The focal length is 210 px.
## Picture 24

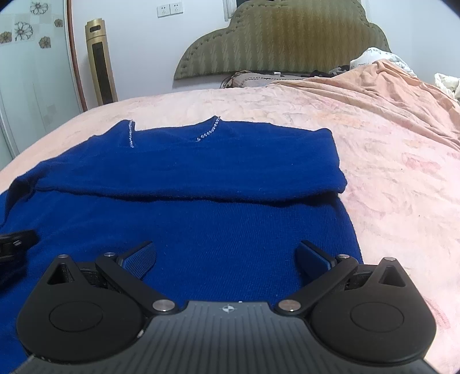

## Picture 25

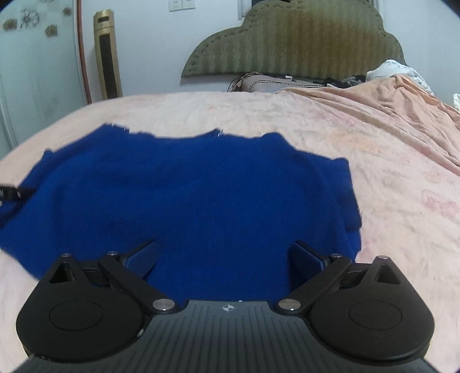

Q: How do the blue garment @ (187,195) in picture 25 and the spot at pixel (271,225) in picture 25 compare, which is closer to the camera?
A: The spot at pixel (271,225) in picture 25 sits closer.
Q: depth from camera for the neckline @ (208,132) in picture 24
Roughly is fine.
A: 309mm from the camera.
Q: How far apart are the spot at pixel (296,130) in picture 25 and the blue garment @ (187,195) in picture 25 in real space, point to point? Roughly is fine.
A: The distance is about 229mm.
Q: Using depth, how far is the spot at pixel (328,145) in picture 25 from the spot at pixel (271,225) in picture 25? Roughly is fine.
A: Around 197mm, point to point.
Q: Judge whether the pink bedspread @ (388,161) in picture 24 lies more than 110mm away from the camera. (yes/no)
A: Yes.
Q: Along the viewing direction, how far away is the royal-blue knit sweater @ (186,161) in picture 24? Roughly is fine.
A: Somewhere near 241mm.
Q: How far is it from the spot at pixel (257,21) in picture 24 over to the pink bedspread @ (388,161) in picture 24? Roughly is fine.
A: Approximately 1364mm.
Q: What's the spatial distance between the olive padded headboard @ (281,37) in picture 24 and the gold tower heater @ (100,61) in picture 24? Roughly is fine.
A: I get 1169mm.
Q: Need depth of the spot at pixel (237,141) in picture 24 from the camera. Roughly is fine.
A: The camera is 272mm from the spot at pixel (237,141) in picture 24.
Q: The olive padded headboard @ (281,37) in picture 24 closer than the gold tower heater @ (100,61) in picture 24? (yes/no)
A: No.
